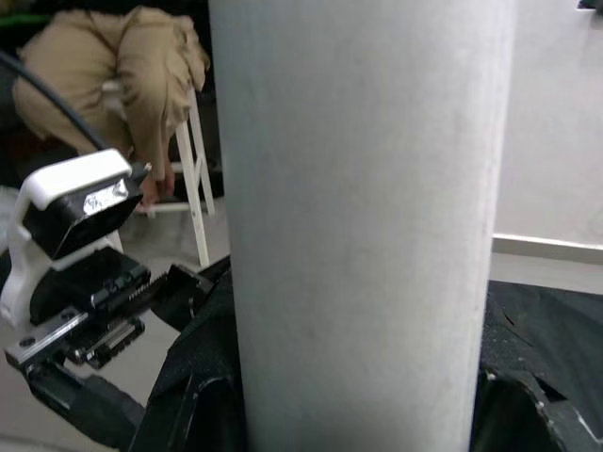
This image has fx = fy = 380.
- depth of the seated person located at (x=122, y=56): 34.7 in.
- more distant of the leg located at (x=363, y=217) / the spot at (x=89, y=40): The spot at (x=89, y=40).
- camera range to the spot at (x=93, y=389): 6.9 in.
